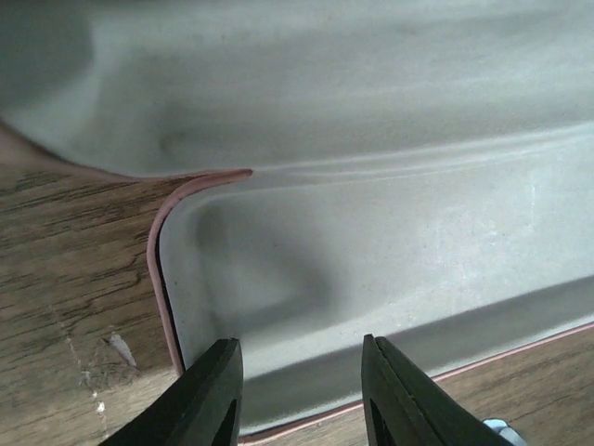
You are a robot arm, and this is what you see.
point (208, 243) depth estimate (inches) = 3.5
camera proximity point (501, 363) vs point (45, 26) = point (45, 26)
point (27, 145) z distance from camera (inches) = 3.0
